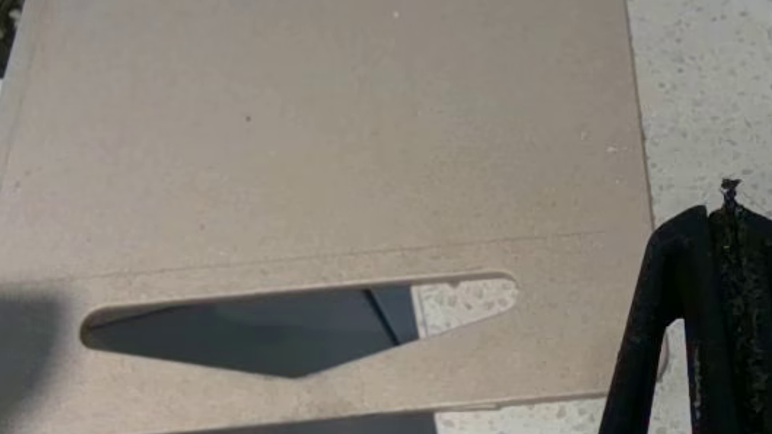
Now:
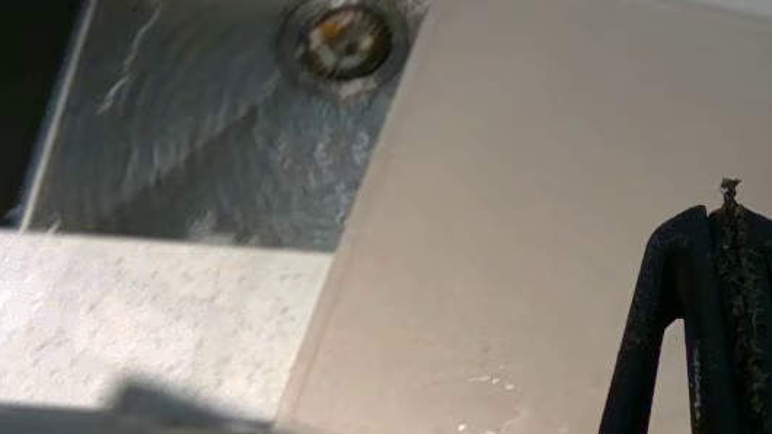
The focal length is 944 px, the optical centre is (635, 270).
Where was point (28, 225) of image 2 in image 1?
out of view
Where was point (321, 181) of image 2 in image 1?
hidden
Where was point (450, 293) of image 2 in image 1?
[182, 70]
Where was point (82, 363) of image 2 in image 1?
out of view
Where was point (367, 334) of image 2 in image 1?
[72, 148]
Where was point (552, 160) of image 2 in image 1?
out of view
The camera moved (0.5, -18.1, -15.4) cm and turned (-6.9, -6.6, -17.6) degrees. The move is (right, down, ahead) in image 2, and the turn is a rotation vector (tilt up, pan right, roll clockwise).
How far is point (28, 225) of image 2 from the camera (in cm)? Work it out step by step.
Same point in image 1: out of view, so can't triangulate
Depth: about 76.3 cm
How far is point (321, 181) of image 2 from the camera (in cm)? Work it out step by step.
Same point in image 1: hidden, so can't triangulate
Depth: about 78.8 cm
